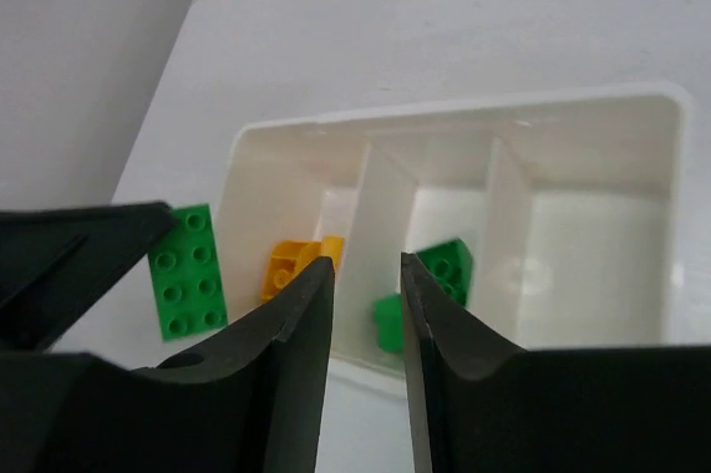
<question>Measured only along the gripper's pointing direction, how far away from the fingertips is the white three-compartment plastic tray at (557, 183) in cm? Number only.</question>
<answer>11.4</answer>
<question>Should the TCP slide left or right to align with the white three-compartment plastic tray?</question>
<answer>right</answer>
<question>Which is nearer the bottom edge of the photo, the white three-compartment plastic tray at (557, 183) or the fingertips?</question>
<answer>the fingertips</answer>
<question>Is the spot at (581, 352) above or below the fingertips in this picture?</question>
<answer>below</answer>
